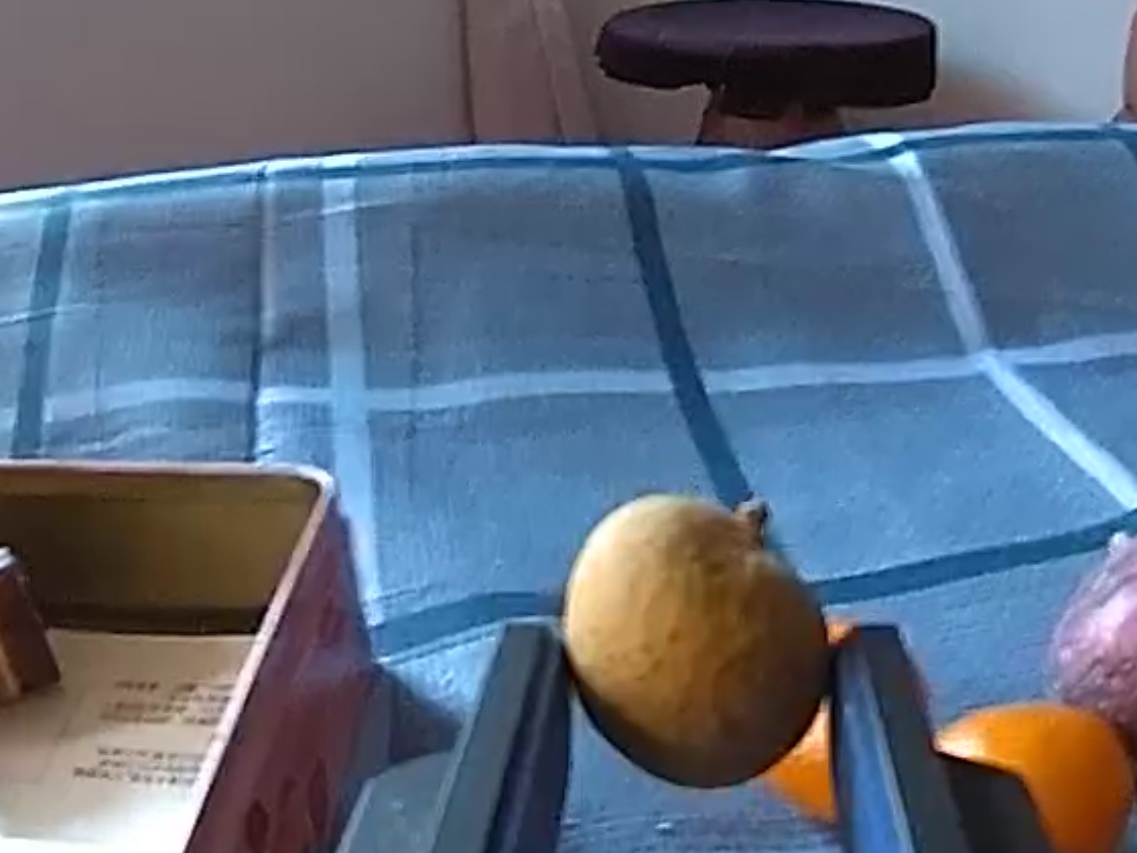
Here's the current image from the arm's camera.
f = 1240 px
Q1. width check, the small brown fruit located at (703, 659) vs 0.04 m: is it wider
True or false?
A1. false

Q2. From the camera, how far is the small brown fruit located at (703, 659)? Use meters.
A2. 0.110 m

